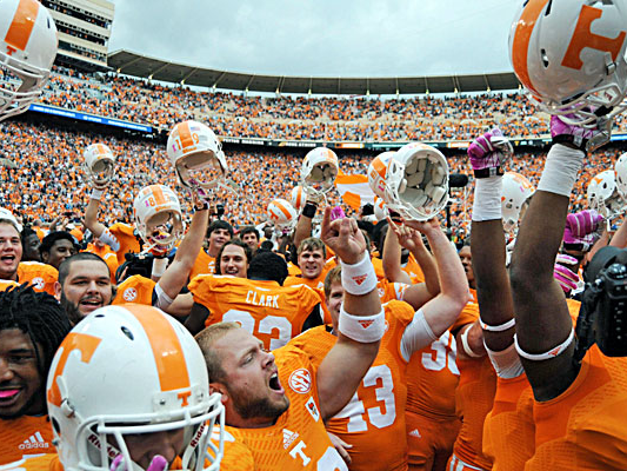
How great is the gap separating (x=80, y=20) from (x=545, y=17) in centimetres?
4084

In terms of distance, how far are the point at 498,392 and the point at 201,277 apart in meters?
2.44

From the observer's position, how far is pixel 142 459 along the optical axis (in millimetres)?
1308

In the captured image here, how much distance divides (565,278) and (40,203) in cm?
2536

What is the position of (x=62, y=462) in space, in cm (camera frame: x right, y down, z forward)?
(-72, 65, 138)

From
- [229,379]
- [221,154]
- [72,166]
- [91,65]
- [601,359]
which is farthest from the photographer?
[91,65]

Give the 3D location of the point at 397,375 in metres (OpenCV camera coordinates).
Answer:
(0.50, 0.83, 2.92)

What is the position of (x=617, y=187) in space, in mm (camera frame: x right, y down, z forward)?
(3444, -541, 5612)

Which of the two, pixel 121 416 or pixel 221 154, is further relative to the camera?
pixel 221 154

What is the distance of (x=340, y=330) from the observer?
2.59 meters

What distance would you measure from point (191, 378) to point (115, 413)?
0.21 metres

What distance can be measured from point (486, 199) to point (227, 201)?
2683 cm

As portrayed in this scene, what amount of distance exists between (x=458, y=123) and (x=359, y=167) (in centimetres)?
817

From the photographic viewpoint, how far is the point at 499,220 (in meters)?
2.23

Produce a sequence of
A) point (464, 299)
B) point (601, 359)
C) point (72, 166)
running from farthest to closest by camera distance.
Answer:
point (72, 166), point (464, 299), point (601, 359)

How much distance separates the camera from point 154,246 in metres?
4.54

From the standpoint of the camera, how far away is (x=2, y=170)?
74.8 feet

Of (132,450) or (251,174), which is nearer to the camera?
(132,450)

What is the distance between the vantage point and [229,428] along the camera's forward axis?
2015 millimetres

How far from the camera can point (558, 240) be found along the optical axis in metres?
1.74

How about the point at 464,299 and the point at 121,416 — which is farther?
the point at 464,299

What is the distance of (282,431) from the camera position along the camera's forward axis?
7.04 ft

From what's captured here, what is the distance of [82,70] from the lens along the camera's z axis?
33362 mm
